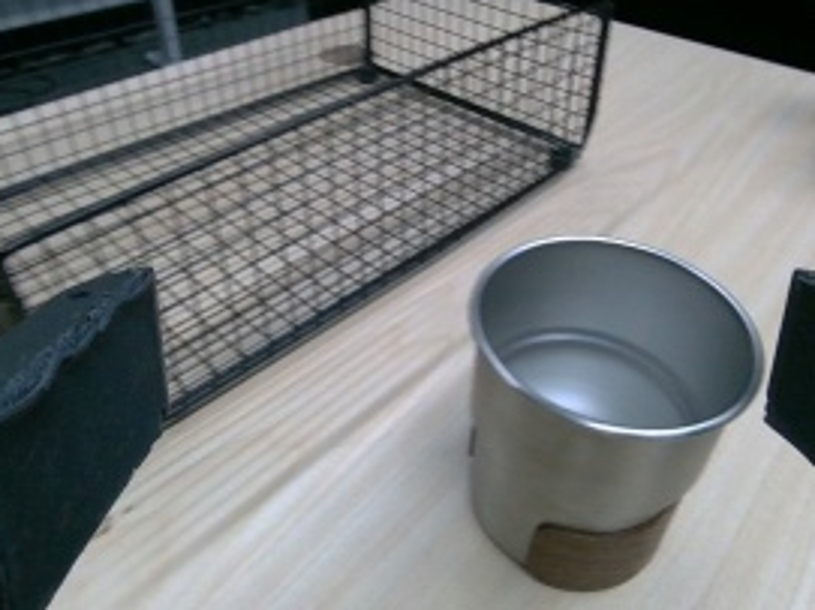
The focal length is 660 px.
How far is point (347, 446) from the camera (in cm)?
24.6
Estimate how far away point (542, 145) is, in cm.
42.9
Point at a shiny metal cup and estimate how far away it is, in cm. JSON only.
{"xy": [618, 350], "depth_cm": 22.9}
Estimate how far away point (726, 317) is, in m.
0.191
